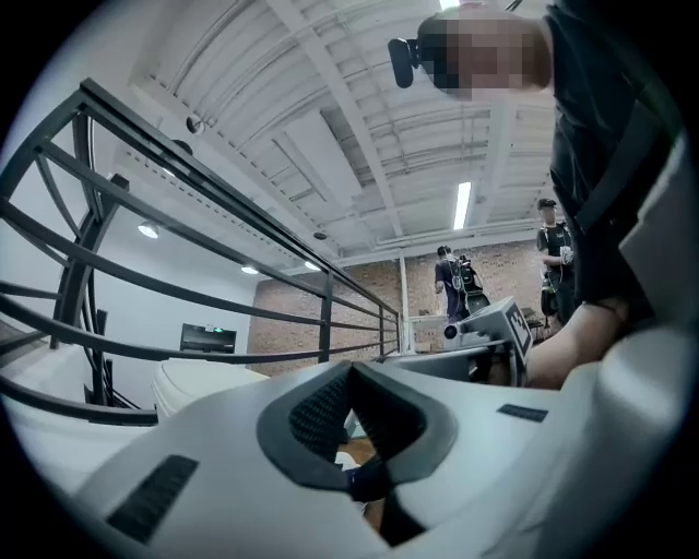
(1) If I drew a straight line from the surface at (472, 339) to the surface at (471, 343), how long would it be? Measure in inches. Answer in JSON.
Solution: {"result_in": 0.2}
(2) Is the surface at (472, 339) less than 8.8 inches out from the lens? Answer in JSON.
Solution: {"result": true}
(3) quick q: the surface at (492, 329) under 3 inches from the cam? Answer in JSON.
Solution: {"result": false}
(4) Estimate depth: the surface at (471, 343). Measure in inches. Answer in JSON.
Solution: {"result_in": 6.1}
